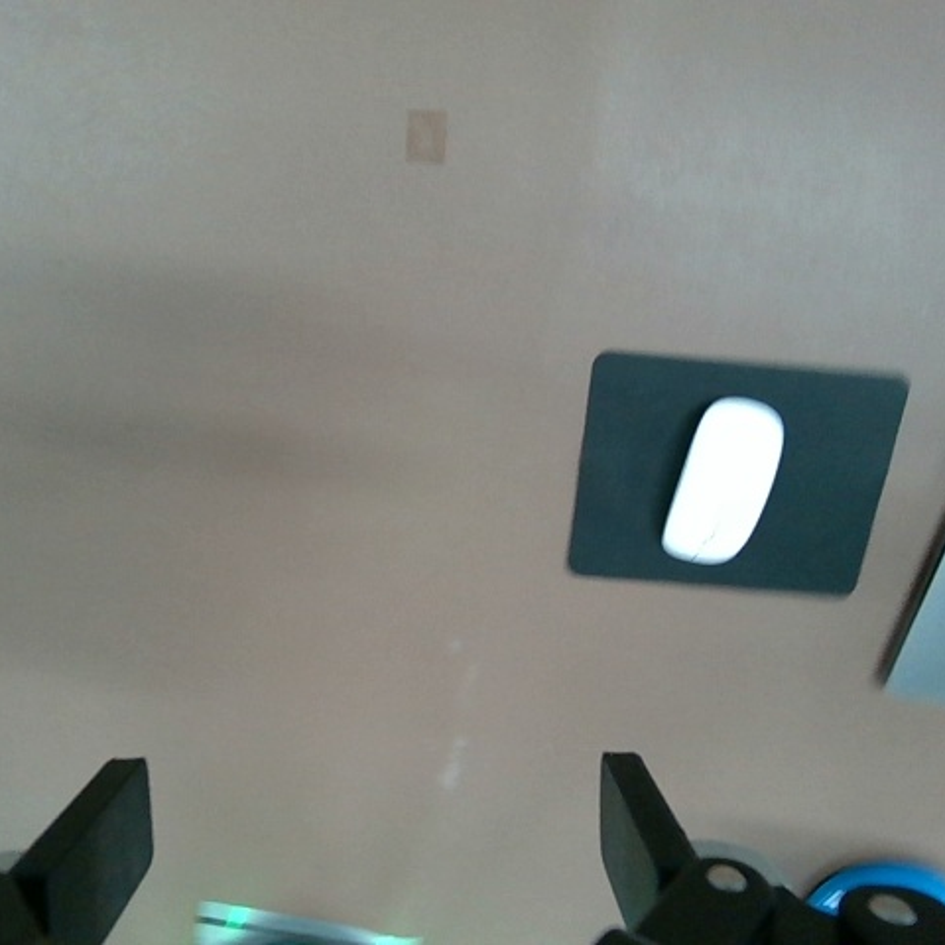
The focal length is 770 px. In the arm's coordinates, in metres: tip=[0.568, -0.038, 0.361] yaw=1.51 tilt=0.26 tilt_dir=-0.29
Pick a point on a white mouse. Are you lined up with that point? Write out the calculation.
White mouse: at (739, 441)
Going straight down, the gripper lands at: (444, 388)
Offset right in the picture ≈ 0.191 m
Offset up in the picture ≈ -0.030 m
Picture right, in the arm's axes = (cos(yaw), sin(yaw)) = (cos(1.51), sin(1.51)) = (0.061, 0.998)
Picture up, in the arm's axes = (-sin(yaw), cos(yaw)) = (-0.998, 0.061)
Move = offset right × picture right + offset up × picture up = 0.191 × (0.061, 0.998) + (-0.030) × (-0.998, 0.061) = (0.042, 0.189) m
New position = tip + move = (0.568, -0.038) + (0.042, 0.189) = (0.610, 0.151) m
Distance to move = √(0.042² + 0.189²) = 0.194 m
Lined up (within 0.02 m)? 0.194 ≥ 0.02, so no
